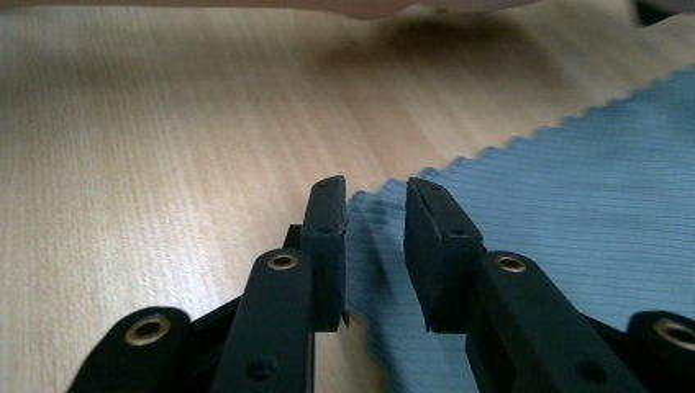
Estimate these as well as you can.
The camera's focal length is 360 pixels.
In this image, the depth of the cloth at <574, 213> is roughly 12.6 centimetres.
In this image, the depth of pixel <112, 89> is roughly 14.3 centimetres.
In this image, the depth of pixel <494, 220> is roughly 12.3 centimetres.
